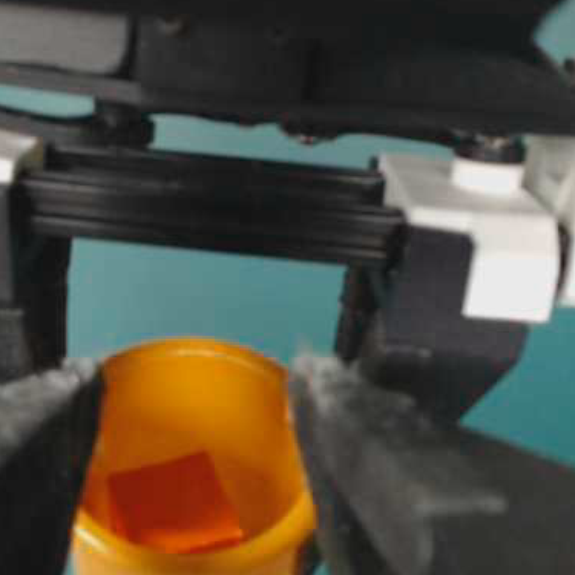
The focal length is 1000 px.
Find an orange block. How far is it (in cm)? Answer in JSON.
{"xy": [172, 508], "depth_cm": 15.9}
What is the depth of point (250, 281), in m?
0.392
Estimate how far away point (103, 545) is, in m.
0.141
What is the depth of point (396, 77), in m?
0.137
